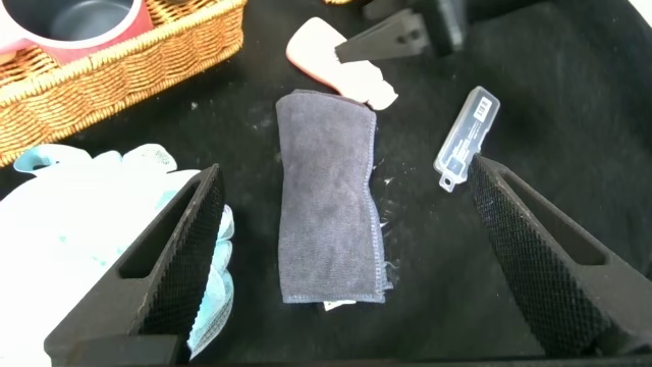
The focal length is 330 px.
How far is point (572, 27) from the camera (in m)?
0.489
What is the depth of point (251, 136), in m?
0.301
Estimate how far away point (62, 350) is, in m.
0.061
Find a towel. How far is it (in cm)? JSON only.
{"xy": [326, 194], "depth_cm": 27.3}
